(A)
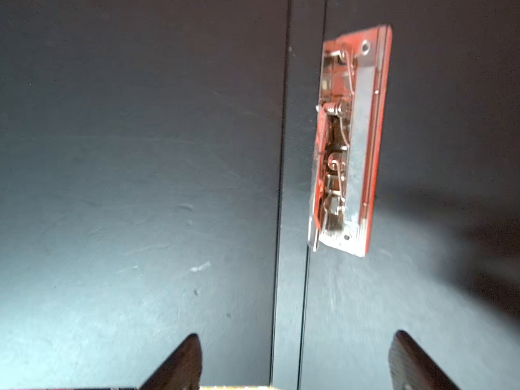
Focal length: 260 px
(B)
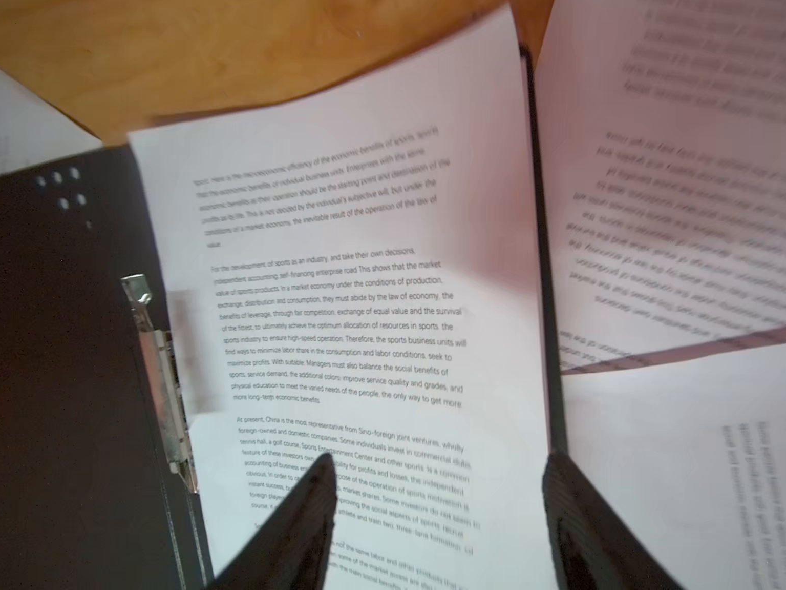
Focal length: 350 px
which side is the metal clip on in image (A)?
Right
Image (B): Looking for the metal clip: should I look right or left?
Left
